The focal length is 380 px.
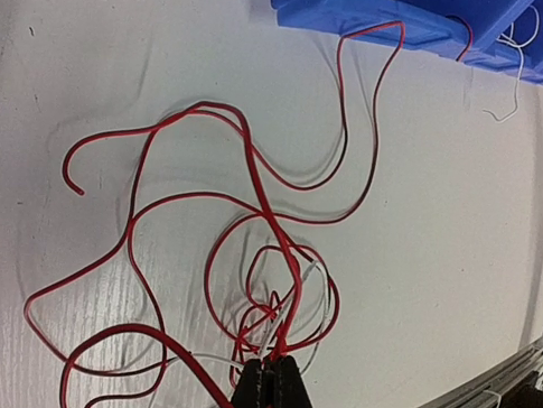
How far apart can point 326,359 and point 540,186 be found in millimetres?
459

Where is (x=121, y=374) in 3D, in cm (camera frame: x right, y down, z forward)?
(-7.3, 8.5, 16.6)

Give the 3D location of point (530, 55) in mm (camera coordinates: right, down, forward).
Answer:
(261, -144, 301)

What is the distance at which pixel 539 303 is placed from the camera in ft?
1.781

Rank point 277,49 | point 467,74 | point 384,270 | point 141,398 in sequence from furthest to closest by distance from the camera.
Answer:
point 467,74, point 384,270, point 277,49, point 141,398

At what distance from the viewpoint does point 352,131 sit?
9.39 inches

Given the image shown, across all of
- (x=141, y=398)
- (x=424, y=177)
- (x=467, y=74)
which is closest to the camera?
(x=141, y=398)

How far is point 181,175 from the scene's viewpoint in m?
0.177

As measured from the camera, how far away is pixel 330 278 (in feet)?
0.782

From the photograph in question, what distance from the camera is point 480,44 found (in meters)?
0.221

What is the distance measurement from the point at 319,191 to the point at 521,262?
1.326 ft

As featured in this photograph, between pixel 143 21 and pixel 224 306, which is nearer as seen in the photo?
pixel 143 21

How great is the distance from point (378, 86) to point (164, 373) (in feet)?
0.697

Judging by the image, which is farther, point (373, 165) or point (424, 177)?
point (424, 177)

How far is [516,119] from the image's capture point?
0.410m

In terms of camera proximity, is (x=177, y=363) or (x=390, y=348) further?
(x=390, y=348)

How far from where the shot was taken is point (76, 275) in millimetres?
153

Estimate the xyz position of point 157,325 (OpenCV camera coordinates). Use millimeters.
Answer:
(-56, 60, 176)

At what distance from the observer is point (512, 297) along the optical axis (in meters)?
0.444

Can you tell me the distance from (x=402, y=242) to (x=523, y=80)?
30.9 centimetres

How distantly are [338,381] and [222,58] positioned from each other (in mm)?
227

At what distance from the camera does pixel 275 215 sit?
0.210 m
